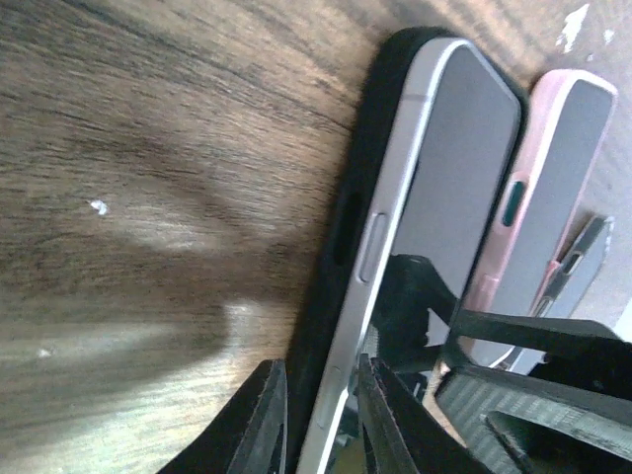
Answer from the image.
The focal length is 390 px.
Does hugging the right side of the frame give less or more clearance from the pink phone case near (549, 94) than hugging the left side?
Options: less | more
less
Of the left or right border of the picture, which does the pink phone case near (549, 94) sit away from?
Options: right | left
left
